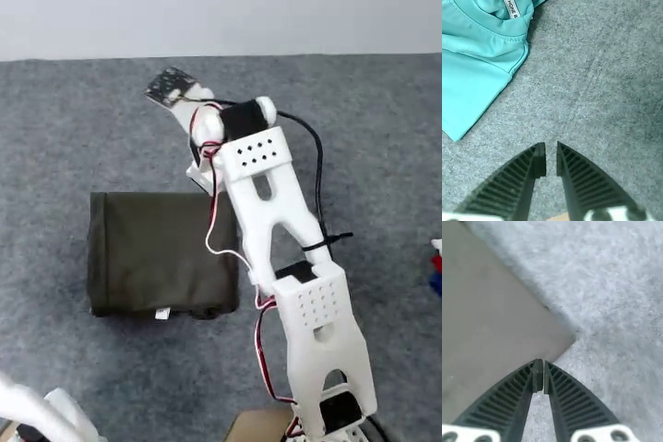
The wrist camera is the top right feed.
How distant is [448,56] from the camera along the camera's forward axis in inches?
9.91

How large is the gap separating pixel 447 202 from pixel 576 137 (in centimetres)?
17.5

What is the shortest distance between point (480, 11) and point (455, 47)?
0.051 metres

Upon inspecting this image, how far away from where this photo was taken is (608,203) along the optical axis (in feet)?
0.268

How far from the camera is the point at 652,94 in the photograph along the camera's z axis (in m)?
0.227

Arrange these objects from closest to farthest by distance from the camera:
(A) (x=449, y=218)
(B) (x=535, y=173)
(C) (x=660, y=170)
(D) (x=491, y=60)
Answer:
(A) (x=449, y=218) < (B) (x=535, y=173) < (C) (x=660, y=170) < (D) (x=491, y=60)

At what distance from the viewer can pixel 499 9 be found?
0.710 feet

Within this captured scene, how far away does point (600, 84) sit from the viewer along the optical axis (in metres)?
0.235

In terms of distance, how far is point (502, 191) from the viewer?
9.2 centimetres

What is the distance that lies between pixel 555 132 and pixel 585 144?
0.117 feet

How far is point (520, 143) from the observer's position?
251 millimetres

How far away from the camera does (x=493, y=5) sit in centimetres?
21.1

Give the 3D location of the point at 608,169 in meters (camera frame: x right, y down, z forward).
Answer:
(0.060, 0.063, 0.233)

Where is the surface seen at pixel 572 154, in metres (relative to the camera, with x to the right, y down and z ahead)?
(0.011, 0.024, 0.121)

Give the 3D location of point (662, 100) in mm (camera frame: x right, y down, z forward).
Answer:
(114, -10, 225)

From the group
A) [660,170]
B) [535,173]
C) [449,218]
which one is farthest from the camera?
[660,170]

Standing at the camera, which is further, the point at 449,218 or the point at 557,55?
the point at 557,55

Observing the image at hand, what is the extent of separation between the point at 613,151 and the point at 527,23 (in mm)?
162

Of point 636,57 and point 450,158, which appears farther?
point 450,158

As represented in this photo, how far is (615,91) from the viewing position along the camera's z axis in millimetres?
232

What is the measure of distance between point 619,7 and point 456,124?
22.1 cm

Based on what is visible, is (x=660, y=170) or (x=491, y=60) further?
(x=491, y=60)

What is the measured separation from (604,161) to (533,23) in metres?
0.171
